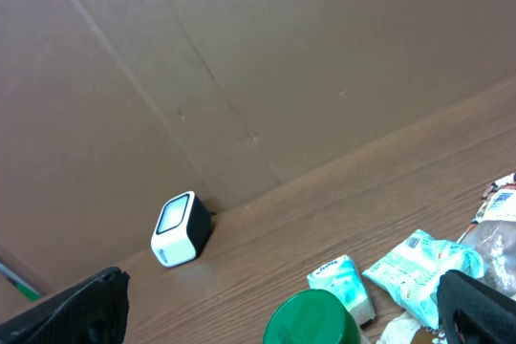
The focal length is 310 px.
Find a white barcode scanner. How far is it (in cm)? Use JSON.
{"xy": [182, 233], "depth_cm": 55.7}
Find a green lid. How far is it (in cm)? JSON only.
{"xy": [311, 320], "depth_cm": 21.7}
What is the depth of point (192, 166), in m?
0.663
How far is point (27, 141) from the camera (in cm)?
66.8
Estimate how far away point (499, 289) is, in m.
0.224
